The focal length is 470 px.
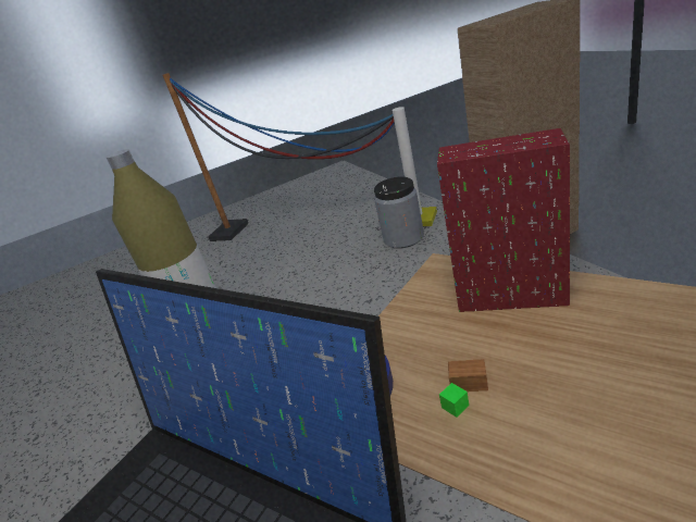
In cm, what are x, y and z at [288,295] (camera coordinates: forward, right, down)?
(81.4, -10.2, 5.9)

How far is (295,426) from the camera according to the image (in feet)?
1.388

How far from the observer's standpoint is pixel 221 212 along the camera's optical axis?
1.086m

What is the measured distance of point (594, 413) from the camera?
1.566 feet

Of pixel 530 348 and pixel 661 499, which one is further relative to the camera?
pixel 530 348

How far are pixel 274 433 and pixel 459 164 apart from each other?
1.169 feet

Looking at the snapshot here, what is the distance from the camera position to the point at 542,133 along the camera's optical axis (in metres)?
0.560

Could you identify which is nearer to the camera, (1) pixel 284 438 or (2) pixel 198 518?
(1) pixel 284 438

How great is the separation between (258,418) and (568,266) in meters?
0.415

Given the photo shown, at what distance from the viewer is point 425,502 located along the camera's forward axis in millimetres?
441

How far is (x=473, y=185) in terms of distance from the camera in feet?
1.841

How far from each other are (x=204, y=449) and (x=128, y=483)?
0.090 meters

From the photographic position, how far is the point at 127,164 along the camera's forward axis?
2.008 feet

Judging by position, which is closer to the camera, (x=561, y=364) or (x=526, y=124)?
(x=561, y=364)

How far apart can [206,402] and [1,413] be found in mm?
445

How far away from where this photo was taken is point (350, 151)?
0.905 metres

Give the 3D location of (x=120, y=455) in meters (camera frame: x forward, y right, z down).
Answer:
(0.585, -0.283, 0.241)
